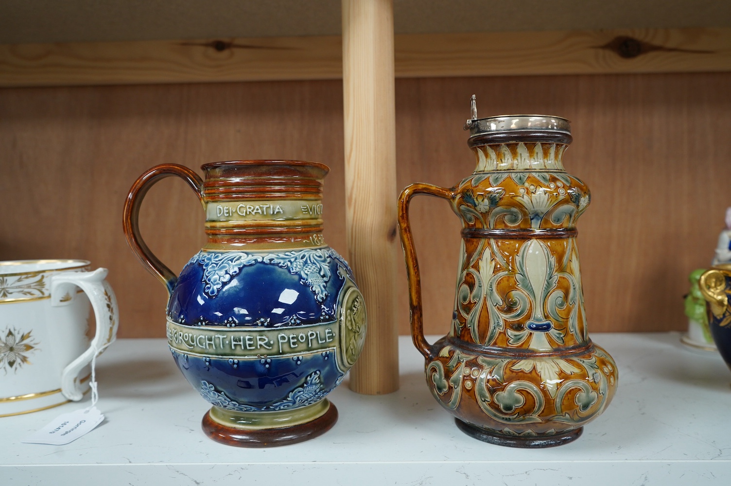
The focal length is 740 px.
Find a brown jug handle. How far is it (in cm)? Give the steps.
Pixel: (414, 262)
Edges: (416, 184), (426, 358)
Size in the image = sqrt((426 - 416)^2 + (358 - 184)^2) = 174 px
Physical size ≈ 12.9 cm
Distance = focal length * physical size / size in the image = 740 * 12.9 / 174 = 54.9 cm
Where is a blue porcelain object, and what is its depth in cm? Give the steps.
Pixel: (260, 301)
Edges: (236, 163), (282, 443)
Size in the image = sqrt((282 - 236)^2 + (443 - 163)^2) = 284 px
Physical size ≈ 19.3 cm
Distance = focal length * physical size / size in the image = 740 * 19.3 / 284 = 50.3 cm
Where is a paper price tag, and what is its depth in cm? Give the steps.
Pixel: (67, 427)
Edges: (21, 442), (101, 414)
Size in the image = sqrt((101 - 21)^2 + (442 - 414)^2) = 85 px
Physical size ≈ 6.1 cm
Distance = focal length * physical size / size in the image = 740 * 6.1 / 85 = 53.1 cm
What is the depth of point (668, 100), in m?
0.752
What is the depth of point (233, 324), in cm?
47.3
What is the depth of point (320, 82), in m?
0.752
